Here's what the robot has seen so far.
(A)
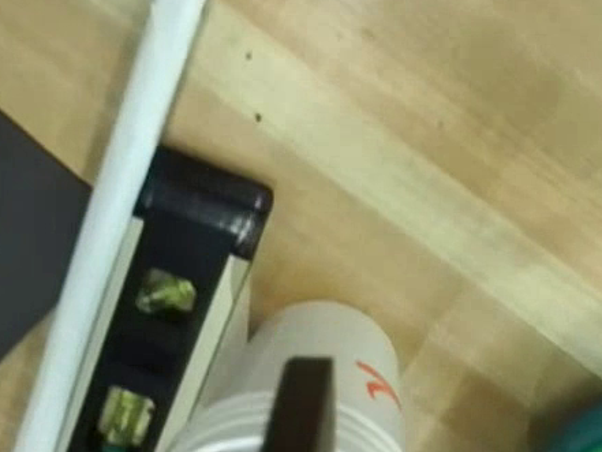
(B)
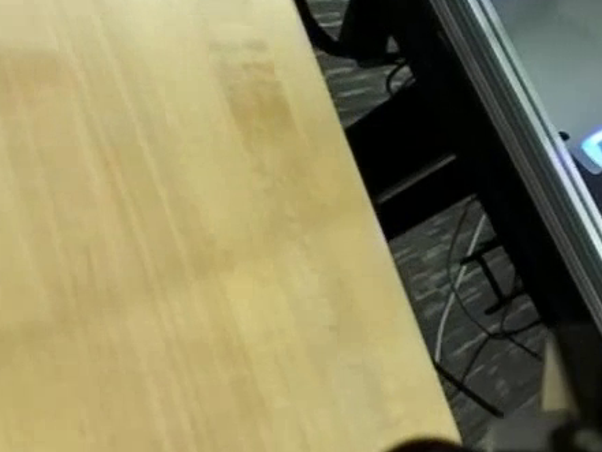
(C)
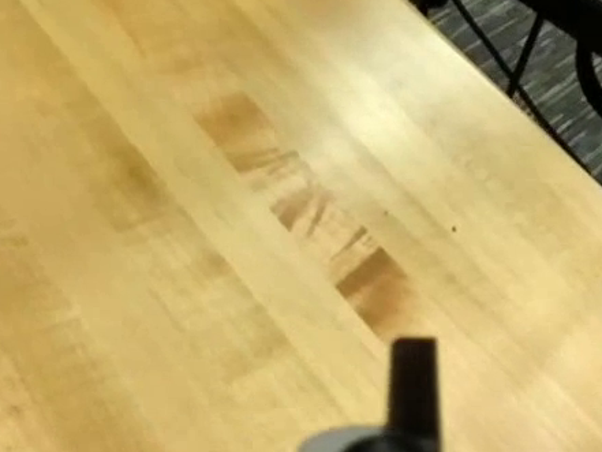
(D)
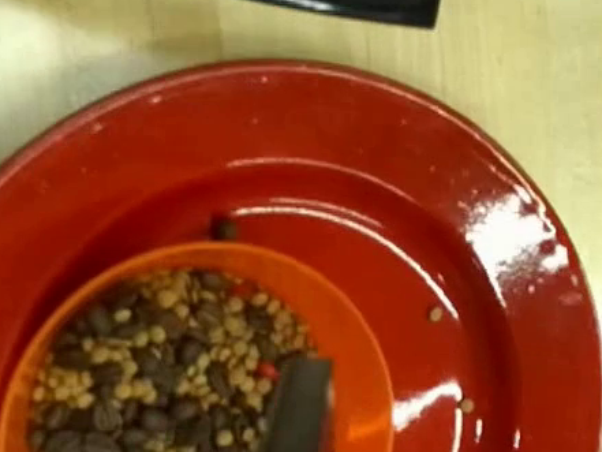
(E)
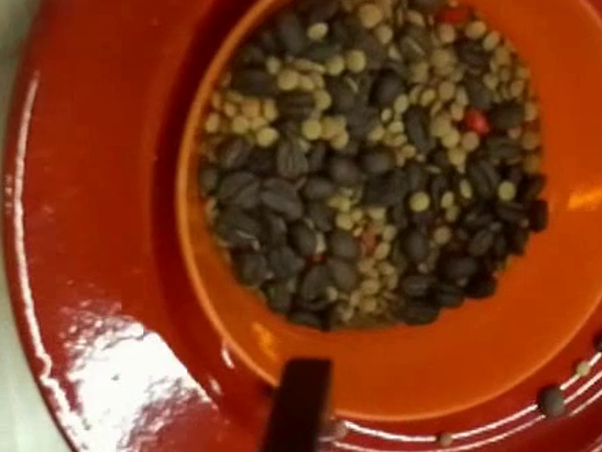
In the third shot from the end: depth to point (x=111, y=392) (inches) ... 12.4
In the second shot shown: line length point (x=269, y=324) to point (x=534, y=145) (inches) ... 14.1
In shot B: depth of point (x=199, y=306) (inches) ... 10.7
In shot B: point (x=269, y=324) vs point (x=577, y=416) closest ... point (x=577, y=416)
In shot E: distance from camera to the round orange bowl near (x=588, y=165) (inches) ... 11.2
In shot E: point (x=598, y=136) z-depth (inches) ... 11.1
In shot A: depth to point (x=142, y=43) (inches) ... 12.8
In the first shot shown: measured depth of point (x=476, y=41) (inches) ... 12.8
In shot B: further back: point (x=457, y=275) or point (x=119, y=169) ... point (x=457, y=275)
